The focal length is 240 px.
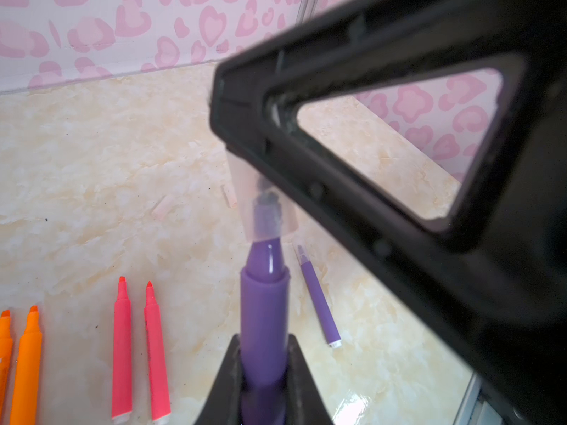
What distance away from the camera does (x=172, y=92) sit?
17.88 inches

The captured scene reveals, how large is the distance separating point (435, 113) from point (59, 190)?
2.445 feet

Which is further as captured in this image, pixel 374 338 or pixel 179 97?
pixel 179 97

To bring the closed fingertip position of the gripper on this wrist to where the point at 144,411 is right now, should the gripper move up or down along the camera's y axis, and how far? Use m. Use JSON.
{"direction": "down", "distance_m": 0.118}

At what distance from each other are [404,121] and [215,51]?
0.513 m

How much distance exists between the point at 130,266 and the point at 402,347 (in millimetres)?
347

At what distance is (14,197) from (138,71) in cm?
34.6

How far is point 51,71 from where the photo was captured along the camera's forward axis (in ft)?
1.272

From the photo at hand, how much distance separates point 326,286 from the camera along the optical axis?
1.081 feet

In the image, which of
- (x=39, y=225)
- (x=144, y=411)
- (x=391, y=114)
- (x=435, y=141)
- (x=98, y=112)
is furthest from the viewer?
(x=391, y=114)

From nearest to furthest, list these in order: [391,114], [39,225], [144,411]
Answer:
[144,411]
[39,225]
[391,114]

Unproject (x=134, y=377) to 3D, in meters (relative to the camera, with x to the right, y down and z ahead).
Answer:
(-0.142, 0.147, 0.215)

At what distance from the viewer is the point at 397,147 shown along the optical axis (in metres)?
0.573

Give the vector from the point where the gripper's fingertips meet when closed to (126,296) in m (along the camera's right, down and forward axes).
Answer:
(-0.160, 0.034, 0.148)

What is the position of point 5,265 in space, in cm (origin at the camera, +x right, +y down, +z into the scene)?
(-29.7, 5.3, 22.7)

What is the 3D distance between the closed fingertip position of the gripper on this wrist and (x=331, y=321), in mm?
220

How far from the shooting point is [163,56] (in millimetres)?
506

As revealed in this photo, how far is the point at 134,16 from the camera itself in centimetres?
42.5

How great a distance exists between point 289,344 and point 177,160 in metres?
0.360

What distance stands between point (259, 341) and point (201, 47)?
2.168 ft

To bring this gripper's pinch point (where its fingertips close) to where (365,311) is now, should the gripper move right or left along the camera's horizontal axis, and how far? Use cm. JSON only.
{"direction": "right", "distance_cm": 11.6}

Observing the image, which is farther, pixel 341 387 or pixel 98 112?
pixel 98 112

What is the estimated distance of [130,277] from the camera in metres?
0.259

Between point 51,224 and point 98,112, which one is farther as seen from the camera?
point 98,112

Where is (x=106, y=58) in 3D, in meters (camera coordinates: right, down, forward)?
(-0.347, -0.283, 0.436)

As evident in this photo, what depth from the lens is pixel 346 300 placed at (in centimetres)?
32.7

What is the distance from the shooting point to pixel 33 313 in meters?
0.208
